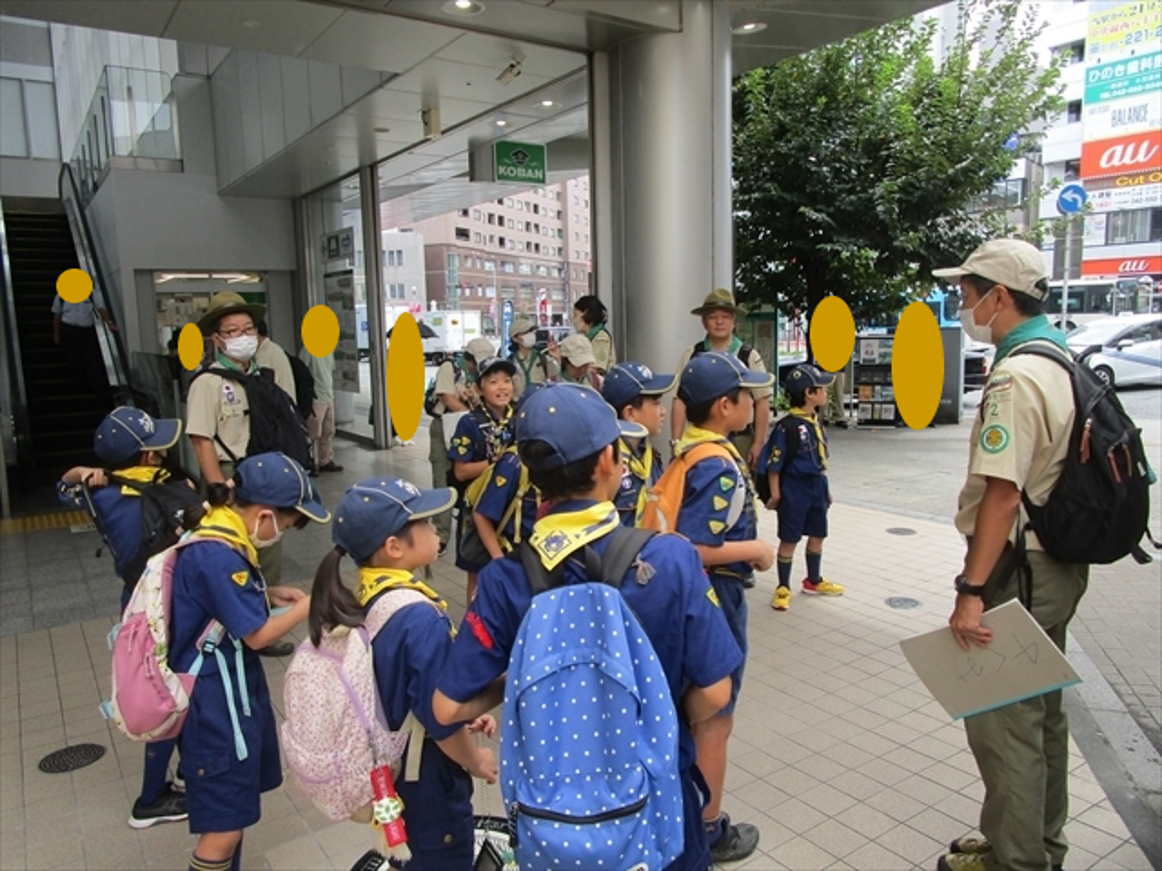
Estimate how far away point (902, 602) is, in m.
5.785
